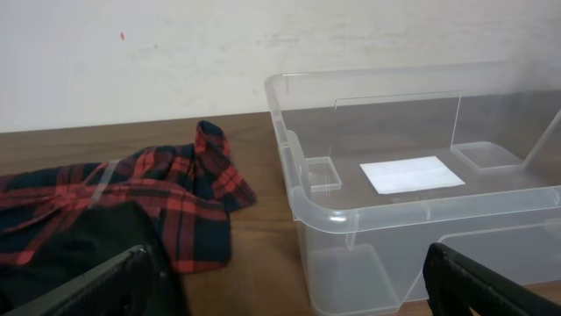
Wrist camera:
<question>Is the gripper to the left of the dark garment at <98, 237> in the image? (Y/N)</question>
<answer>N</answer>
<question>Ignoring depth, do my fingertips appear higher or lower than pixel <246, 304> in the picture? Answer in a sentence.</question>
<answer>In the picture, the fingertips appear higher than pixel <246, 304>.</answer>
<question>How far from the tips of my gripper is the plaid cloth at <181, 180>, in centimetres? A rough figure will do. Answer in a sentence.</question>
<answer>From the fingertips, the distance to the plaid cloth at <181, 180> comes to 27cm.</answer>
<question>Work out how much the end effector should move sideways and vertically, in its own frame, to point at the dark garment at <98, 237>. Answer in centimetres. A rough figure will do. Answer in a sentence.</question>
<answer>The sideways and vertical offset from the gripper's axis to the dark garment at <98, 237> is 16cm left and 10cm down.</answer>
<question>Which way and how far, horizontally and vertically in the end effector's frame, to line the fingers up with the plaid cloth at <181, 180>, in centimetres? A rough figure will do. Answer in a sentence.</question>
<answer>The sideways and vertical offset from the gripper's axis to the plaid cloth at <181, 180> is 12cm left and 10cm down.</answer>
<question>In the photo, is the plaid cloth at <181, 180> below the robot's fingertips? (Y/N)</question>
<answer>N.</answer>
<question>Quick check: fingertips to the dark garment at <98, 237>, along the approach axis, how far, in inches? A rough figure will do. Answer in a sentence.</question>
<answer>The remaining forward travel before the fingers are even with the dark garment at <98, 237> is 5in.</answer>
